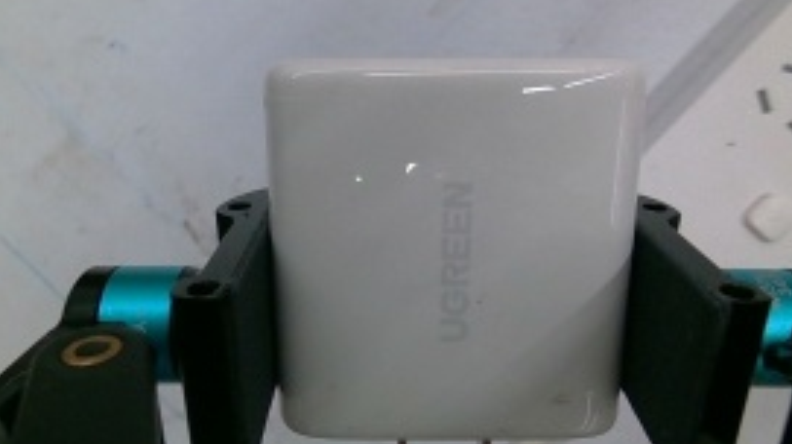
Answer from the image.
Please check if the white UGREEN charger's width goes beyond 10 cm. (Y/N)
N
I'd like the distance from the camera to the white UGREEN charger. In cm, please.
Depth: 8.5 cm.
